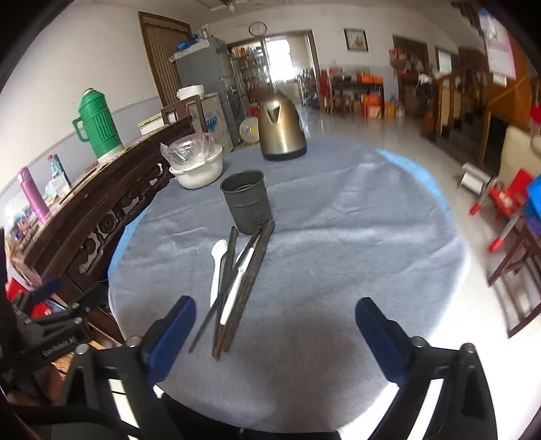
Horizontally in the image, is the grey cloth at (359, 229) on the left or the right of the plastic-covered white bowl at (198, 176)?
Right

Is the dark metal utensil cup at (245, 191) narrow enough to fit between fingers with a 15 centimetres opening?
Yes

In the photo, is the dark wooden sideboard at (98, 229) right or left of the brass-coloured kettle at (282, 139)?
Left

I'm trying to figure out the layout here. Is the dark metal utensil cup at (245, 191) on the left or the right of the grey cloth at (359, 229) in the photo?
Left

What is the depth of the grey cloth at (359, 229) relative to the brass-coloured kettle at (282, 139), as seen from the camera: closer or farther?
Closer

